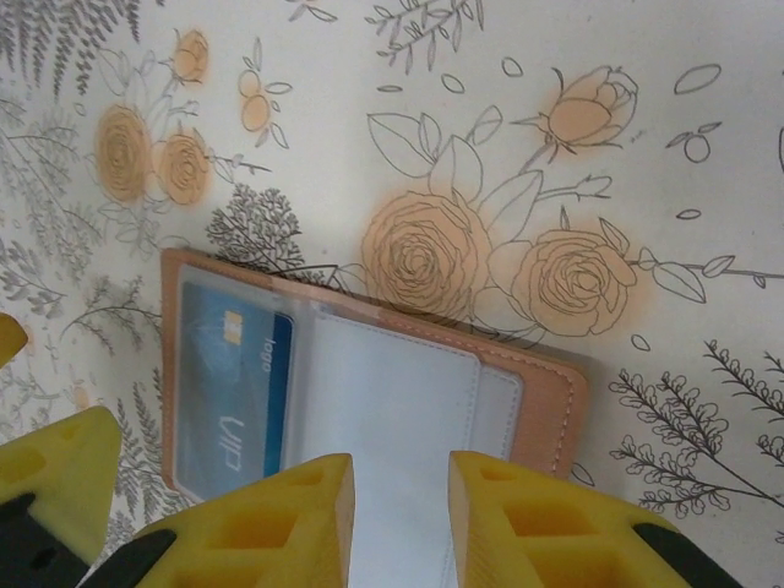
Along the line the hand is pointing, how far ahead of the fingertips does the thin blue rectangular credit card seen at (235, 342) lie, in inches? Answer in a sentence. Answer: Depth-wise, along the approach, the thin blue rectangular credit card seen at (235, 342) lies in front of the fingers by 2.9 inches.
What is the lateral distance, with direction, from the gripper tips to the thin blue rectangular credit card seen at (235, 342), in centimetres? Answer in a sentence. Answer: The side offset from the fingertips to the thin blue rectangular credit card seen at (235, 342) works out to 5.6 centimetres to the left.
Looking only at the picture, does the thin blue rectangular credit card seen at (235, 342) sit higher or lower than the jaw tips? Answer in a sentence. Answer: In the picture, the thin blue rectangular credit card seen at (235, 342) appears higher than the jaw tips.
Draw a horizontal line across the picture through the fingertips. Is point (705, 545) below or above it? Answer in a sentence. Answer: In the picture, point (705, 545) is below the fingertips.
